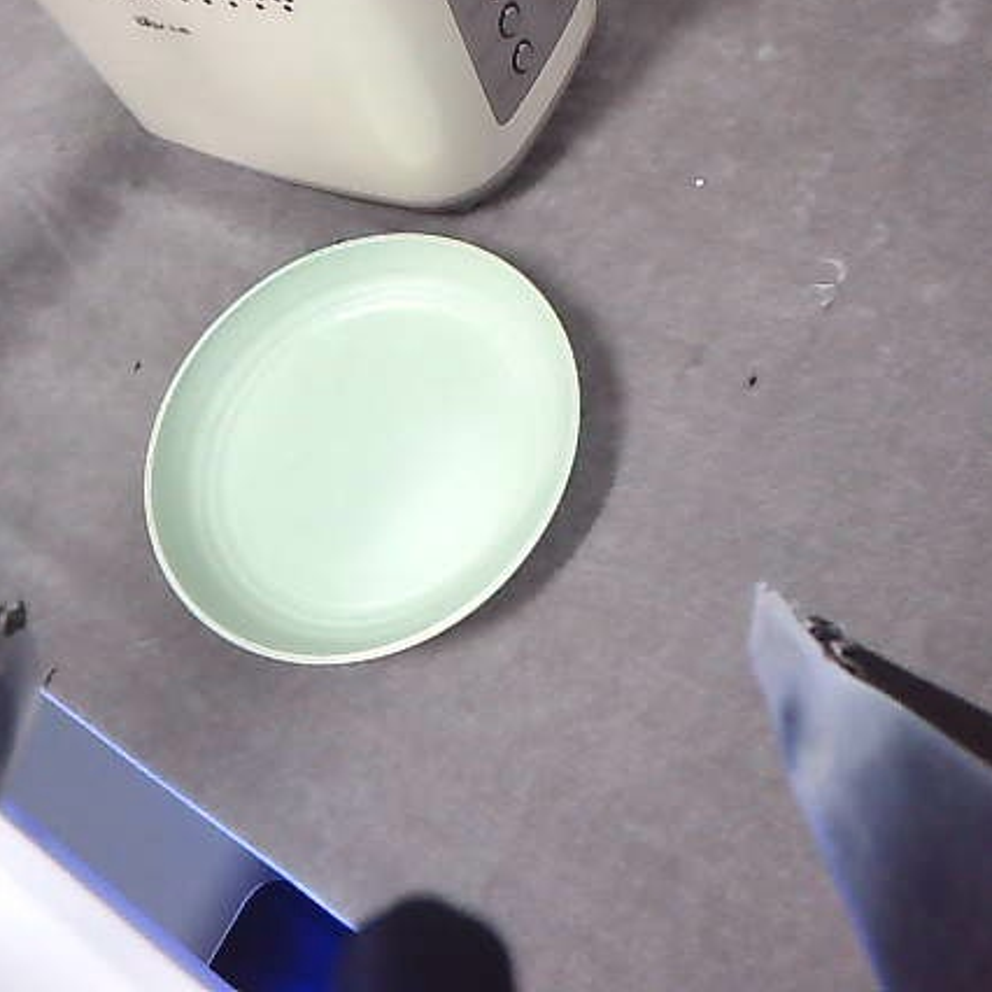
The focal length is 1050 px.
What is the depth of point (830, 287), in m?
0.421
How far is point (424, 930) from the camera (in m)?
0.174
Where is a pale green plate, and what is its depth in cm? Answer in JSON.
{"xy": [369, 448], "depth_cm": 46.1}
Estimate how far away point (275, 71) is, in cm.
43.2
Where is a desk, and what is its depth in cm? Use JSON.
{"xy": [851, 338], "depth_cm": 40.8}
